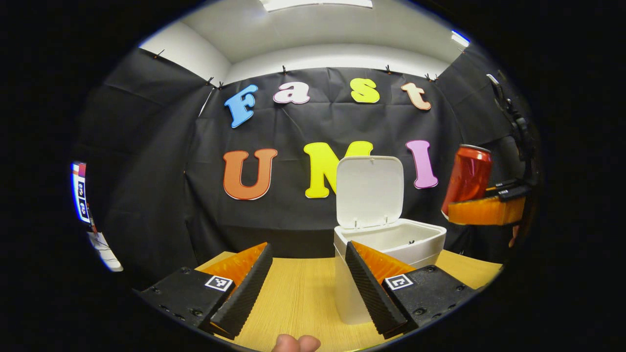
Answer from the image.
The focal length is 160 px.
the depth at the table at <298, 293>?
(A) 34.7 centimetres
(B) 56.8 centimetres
(A)
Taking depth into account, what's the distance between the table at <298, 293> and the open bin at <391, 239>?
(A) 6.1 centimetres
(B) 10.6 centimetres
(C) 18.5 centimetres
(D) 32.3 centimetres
(D)
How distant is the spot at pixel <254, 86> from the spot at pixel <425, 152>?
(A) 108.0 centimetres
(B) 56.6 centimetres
(A)
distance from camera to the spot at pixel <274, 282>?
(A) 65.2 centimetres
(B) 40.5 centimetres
(B)
